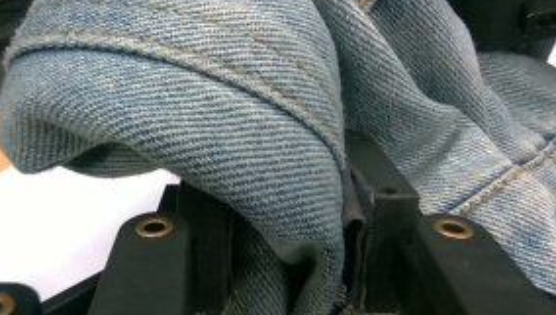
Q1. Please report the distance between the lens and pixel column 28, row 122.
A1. approx. 8.3 cm

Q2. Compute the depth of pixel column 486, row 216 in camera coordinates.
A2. approx. 10.8 cm

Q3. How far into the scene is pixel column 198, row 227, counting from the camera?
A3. approx. 8.3 cm

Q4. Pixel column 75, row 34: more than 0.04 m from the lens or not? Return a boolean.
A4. true

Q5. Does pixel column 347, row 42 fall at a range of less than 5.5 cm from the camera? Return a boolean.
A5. false

